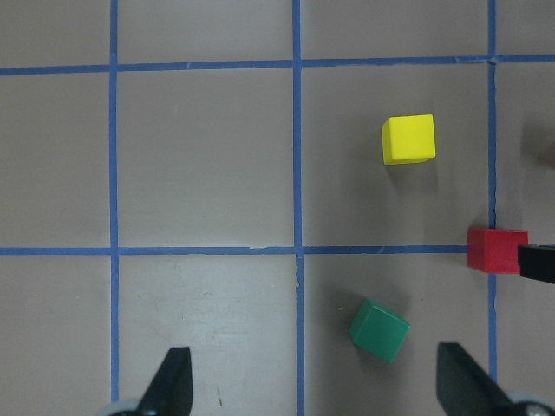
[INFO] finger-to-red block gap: 371 millimetres
